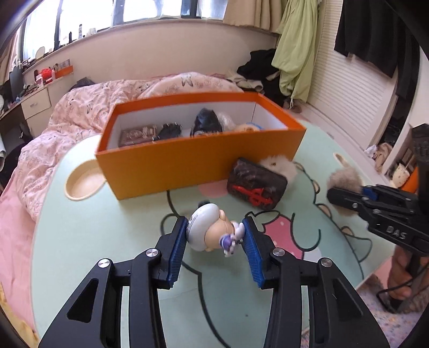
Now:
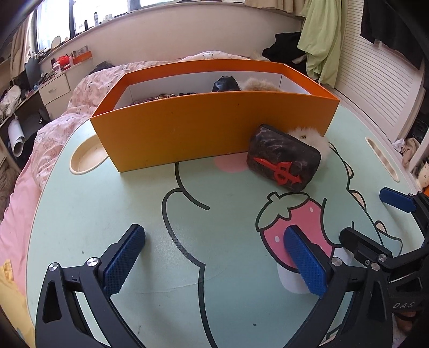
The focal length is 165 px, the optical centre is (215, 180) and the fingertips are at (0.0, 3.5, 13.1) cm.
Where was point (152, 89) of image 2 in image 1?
[140, 119]
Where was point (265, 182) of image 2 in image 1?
[243, 204]
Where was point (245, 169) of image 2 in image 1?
[225, 194]
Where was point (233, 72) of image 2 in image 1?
[213, 104]
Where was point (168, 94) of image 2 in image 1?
[154, 125]
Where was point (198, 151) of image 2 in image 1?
[185, 181]
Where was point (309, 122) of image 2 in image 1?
[279, 150]
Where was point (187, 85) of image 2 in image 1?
[171, 116]
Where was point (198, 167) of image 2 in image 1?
[186, 195]
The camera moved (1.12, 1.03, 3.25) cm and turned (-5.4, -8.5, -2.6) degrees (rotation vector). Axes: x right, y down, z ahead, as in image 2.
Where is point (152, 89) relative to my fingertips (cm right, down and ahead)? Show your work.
Same point in image 1: (140, 119)
Lens distortion: significant, but it mostly cancels in the depth
With the camera's turn undone = (140, 119) rotated by (5.4, 8.5, 2.6) degrees = (169, 102)
Disparity in x = 169 - 152 = 17 px
Pixels from centre = 169 - 215 = -46 px
Depth = (focal length * move right - pixels from centre * move ahead) / disparity = (165 * 1.12 - (-46) * 3.25) / 17 = (184.8 - (-149.5)) / 17 = 334.3 / 17 = 19.7 cm
Right of the camera: about -9.0 cm
Down from the camera: about -13.1 cm
Offset = (right, down, depth) - fingertips = (-9.0, -13.1, 19.7) - (0.0, 3.5, 13.1) = (-9.0, -16.6, 6.6) cm
Between the fingers? no
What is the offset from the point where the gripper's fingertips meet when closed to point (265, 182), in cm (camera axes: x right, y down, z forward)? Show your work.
Same point in image 1: (243, 204)
Lens distortion: small
With the camera's turn undone = (243, 204) rotated by (5.4, 8.5, 2.6) degrees = (268, 191)
Disparity in y = 191 - 182 = 9 px, too small to triangulate
Estimated depth: about 14.4 cm
Right of the camera = (x - centre x) * depth / focal length = (265 - 215) * 14.4 / 165 = 4.4 cm
Down from the camera = (y - centre y) * depth / focal length = (182 - 180) * 14.4 / 165 = 0.2 cm
Offset = (right, down, depth) - fingertips = (4.4, 0.2, 14.4) - (0.0, 3.5, 13.1) = (4.4, -3.3, 1.3) cm
Between the fingers? no
